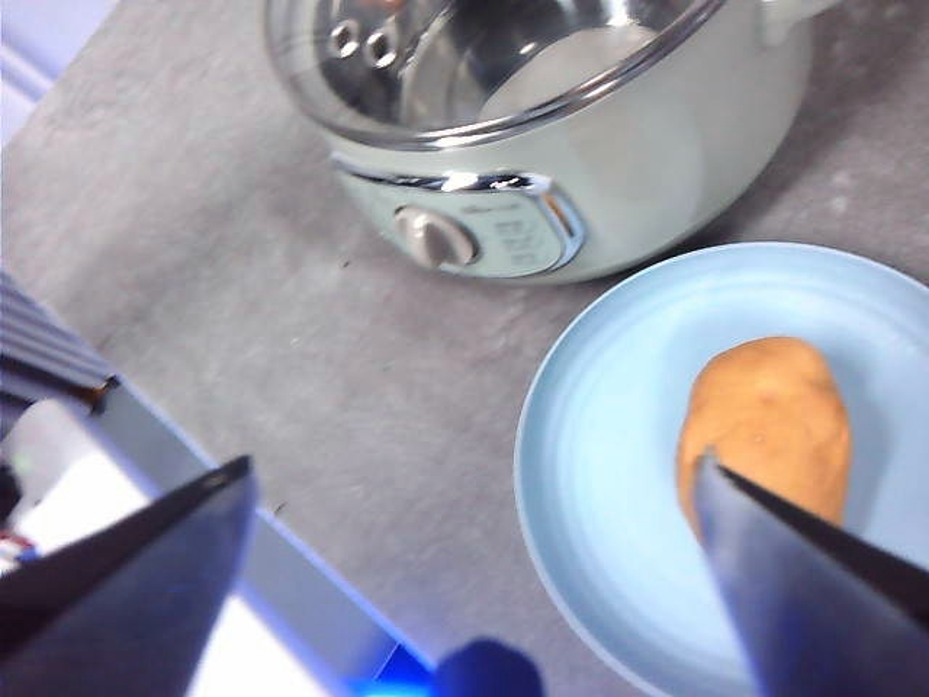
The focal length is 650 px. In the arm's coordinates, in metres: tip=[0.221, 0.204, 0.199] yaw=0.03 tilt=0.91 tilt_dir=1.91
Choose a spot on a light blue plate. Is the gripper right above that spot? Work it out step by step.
Light blue plate: pixel (614, 551)
Spot straight below the gripper: (621, 591)
Error right in the picture ≈ -0.001 m
Error up in the picture ≈ 0.017 m
Picture right, in the arm's axes = (cos(yaw), sin(yaw)) = (cos(0.03), sin(0.03)) = (1.000, 0.030)
Picture up, in the arm's axes = (-sin(yaw), cos(yaw)) = (-0.030, 1.000)
Move = error right × picture right + error up × picture up = -0.001 × (1.000, 0.030) + 0.017 × (-0.030, 1.000) = (-0.002, 0.017) m
New position = tip + move = (0.221, 0.204) + (-0.002, 0.017) = (0.219, 0.221) m
Length of the move = √((-0.002)² + 0.017²) = 0.017 m
Lined up (within 0.02 m)? 0.017 < 0.02, so yes
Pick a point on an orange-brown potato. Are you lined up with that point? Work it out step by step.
Orange-brown potato: pixel (765, 402)
Spot straight below the gripper: (621, 591)
Error right in the picture ≈ 0.068 m
Error up in the picture ≈ 0.056 m
Picture right, in the arm's axes = (cos(yaw), sin(yaw)) = (cos(0.03), sin(0.03)) = (1.000, 0.030)
Picture up, in the arm's axes = (-sin(yaw), cos(yaw)) = (-0.030, 1.000)
Move = error right × picture right + error up × picture up = 0.068 × (1.000, 0.030) + 0.056 × (-0.030, 1.000) = (0.066, 0.058) m
New position = tip + move = (0.221, 0.204) + (0.066, 0.058) = (0.287, 0.262) m
Length of the move = √(0.066² + 0.058²) = 0.088 m
Lined up (within 0.02 m)? 0.088 ≥ 0.02, so no
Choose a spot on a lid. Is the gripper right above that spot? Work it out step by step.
Lid: pixel (395, 73)
Spot straight below the gripper: (621, 591)
Error right in the picture ≈ -0.090 m
Error up in the picture ≈ 0.270 m
Picture right, in the arm's axes = (cos(yaw), sin(yaw)) = (cos(0.03), sin(0.03)) = (1.000, 0.030)
Picture up, in the arm's axes = (-sin(yaw), cos(yaw)) = (-0.030, 1.000)
Move = error right × picture right + error up × picture up = -0.090 × (1.000, 0.030) + 0.270 × (-0.030, 1.000) = (-0.098, 0.267) m
New position = tip + move = (0.221, 0.204) + (-0.098, 0.267) = (0.123, 0.471) m
Length of the move = √((-0.098)² + 0.267²) = 0.284 m
Lined up (within 0.02 m)? 0.284 ≥ 0.02, so no
